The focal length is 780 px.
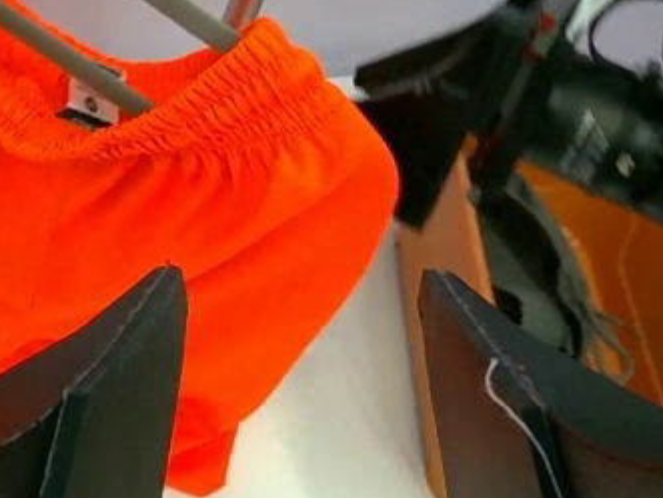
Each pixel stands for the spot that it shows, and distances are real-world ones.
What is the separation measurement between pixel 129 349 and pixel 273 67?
18.8cm

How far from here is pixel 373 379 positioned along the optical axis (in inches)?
28.71

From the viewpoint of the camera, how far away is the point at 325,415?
27.20 inches

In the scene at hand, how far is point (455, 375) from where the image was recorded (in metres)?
0.122

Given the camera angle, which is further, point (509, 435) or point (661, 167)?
point (661, 167)

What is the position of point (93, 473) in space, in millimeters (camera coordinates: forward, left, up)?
(88, 27, -25)

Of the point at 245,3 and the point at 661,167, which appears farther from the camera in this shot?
the point at 245,3

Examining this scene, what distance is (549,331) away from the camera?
24.54 inches

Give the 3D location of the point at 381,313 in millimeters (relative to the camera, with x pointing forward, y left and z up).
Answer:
(770, -48, -61)

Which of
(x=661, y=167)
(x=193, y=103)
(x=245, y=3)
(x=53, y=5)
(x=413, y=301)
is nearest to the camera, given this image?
(x=193, y=103)

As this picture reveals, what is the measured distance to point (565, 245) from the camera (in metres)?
0.675

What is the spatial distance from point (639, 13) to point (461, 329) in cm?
89.9

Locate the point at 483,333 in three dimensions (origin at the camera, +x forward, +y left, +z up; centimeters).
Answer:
(11.1, -2.1, -1.2)

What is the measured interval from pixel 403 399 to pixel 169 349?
61.6 centimetres

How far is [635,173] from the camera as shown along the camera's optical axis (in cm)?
33.2

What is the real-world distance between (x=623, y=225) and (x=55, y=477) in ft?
2.773

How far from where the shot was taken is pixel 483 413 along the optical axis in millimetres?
103

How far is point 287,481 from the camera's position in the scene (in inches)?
25.48

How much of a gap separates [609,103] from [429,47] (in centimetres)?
8.0

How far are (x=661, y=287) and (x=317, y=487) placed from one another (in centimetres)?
40.5

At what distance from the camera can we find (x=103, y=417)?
0.302 ft

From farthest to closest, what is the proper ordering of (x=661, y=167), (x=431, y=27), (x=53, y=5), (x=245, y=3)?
(x=431, y=27) → (x=53, y=5) → (x=245, y=3) → (x=661, y=167)

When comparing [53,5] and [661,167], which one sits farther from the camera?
[53,5]
